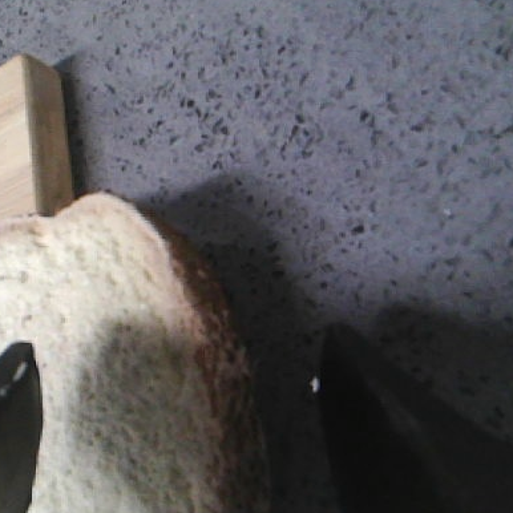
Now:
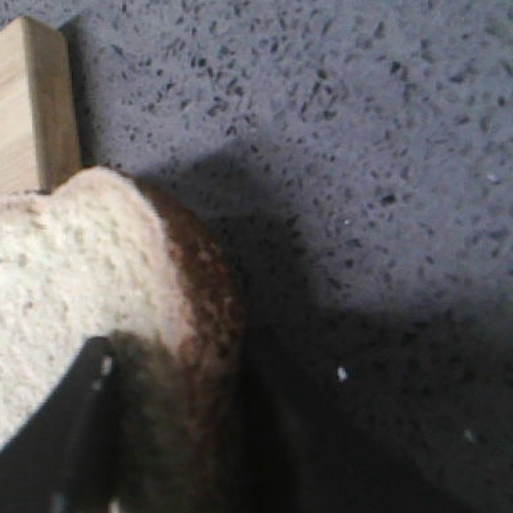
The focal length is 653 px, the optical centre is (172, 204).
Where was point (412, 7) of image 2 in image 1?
[379, 65]
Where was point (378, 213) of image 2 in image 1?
[349, 241]
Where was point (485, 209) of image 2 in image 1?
[442, 239]
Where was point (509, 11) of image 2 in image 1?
[461, 72]
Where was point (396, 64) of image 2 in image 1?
[365, 113]
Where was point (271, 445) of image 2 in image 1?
on the gripper
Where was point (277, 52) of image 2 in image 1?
[259, 98]
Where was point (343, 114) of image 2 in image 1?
[318, 154]
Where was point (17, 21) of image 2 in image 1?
[17, 58]
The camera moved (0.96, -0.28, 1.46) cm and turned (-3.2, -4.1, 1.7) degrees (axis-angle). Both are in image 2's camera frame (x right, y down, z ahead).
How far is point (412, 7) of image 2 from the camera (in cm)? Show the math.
In image 1: (379, 65)
Lens distortion: small
With the camera's turn undone = (379, 65) rotated by (3.2, 4.1, -1.7) degrees = (430, 15)
Parallax in x = 430 − 412 = 18 px
Pixels from centre = 430 − 172 = 258 px
Depth = (focal length × move right − pixels from centre × move ahead) / parallax = (653 × 0.96 − 258 × 1.46) / 18 = (626.88 − 376.68) / 18 = 250.2 / 18 = 13.9 cm
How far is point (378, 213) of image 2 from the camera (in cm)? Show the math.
In image 1: (349, 241)
Lens distortion: small
With the camera's turn undone = (349, 241) rotated by (3.2, 4.1, -1.7) degrees = (400, 199)
Parallax in x = 400 − 378 = 22 px
Pixels from centre = 400 − 172 = 228 px
Depth = (focal length × move right − pixels from centre × move ahead) / parallax = (653 × 0.96 − 228 × 1.46) / 22 = (626.88 − 332.88) / 22 = 294 / 22 = 13.4 cm
